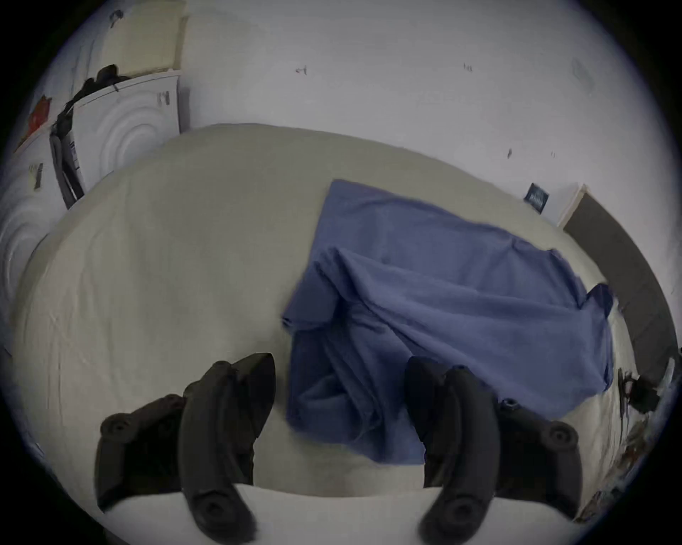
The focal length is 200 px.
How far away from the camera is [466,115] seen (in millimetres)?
497

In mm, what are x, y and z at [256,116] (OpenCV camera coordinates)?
(-367, -680, 649)

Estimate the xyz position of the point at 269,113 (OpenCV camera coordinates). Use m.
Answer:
(-0.308, -0.686, 0.652)

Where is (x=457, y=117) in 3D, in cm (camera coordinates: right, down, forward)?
(42.8, -57.5, 51.4)

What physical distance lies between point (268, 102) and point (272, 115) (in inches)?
2.58

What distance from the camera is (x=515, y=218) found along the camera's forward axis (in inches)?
14.04

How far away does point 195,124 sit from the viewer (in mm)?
586

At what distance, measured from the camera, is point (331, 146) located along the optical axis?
0.408 meters

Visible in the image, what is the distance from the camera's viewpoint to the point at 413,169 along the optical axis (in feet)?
1.281

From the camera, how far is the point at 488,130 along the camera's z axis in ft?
1.670

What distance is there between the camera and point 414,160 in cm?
45.3

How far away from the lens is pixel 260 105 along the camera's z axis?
0.616 metres

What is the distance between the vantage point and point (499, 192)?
47.9 centimetres
